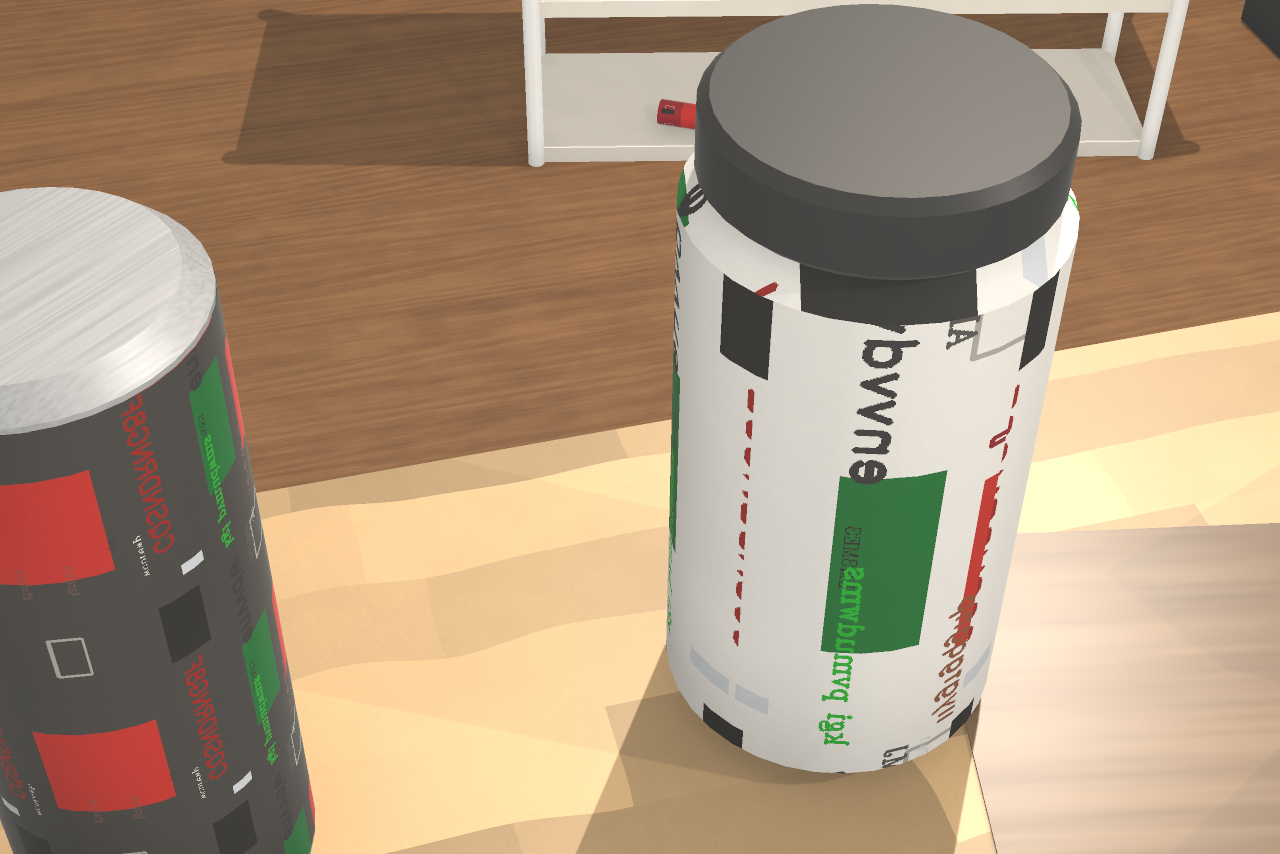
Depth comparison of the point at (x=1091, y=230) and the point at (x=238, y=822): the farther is the point at (x=1091, y=230).
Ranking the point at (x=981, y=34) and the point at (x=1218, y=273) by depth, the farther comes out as the point at (x=1218, y=273).
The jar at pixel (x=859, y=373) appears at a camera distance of 283 millimetres.
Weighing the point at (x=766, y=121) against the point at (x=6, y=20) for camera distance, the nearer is the point at (x=766, y=121).
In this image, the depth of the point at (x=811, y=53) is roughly 296 millimetres.
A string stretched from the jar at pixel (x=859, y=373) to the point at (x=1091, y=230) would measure 1581 millimetres.
